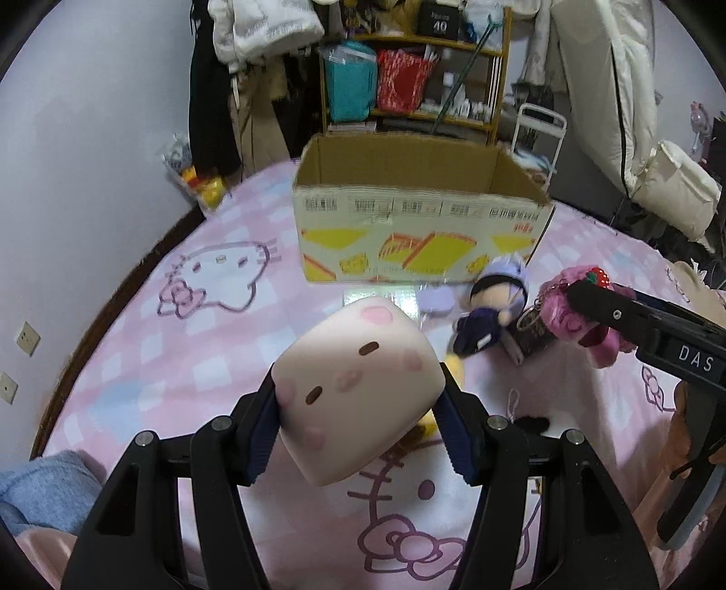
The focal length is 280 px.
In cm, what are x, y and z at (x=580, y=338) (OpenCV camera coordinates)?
(13.3, 2.5, 12.9)

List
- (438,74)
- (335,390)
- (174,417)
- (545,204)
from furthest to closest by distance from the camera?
(438,74) > (545,204) > (174,417) > (335,390)

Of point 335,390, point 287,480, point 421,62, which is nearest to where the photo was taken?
point 335,390

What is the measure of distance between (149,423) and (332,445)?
0.214 meters

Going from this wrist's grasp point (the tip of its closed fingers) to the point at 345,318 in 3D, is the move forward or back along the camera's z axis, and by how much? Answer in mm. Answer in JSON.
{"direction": "back", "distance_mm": 29}

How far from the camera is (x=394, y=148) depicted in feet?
1.007

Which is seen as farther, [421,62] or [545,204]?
[421,62]

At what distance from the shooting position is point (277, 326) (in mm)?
258

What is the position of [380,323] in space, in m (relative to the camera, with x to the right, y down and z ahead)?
(0.007, 0.010, 0.101)

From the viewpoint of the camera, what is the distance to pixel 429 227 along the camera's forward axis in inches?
9.21

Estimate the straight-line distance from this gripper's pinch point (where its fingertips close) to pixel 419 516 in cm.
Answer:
12.9

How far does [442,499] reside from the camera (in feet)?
0.514

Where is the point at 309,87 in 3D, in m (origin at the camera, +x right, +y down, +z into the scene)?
(-0.214, -0.899, 0.954)

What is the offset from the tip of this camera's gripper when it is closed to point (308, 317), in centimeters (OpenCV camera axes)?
(-4.8, -1.5, 13.5)

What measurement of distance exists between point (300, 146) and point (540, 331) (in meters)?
1.157

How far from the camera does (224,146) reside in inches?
33.83

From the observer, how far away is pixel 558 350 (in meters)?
0.240

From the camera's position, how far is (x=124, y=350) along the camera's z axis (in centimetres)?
23.7

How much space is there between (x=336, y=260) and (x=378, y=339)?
0.177 metres

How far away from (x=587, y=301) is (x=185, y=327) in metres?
0.344

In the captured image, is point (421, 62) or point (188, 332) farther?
point (421, 62)

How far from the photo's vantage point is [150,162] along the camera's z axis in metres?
0.773

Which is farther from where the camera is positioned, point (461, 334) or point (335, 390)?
point (461, 334)

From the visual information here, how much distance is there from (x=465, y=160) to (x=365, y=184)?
5.36 inches

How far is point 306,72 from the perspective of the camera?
908 millimetres

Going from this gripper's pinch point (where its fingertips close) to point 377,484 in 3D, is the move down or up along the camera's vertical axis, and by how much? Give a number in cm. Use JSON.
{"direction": "down", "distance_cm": 10.1}

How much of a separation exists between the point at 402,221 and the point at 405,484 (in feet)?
0.682
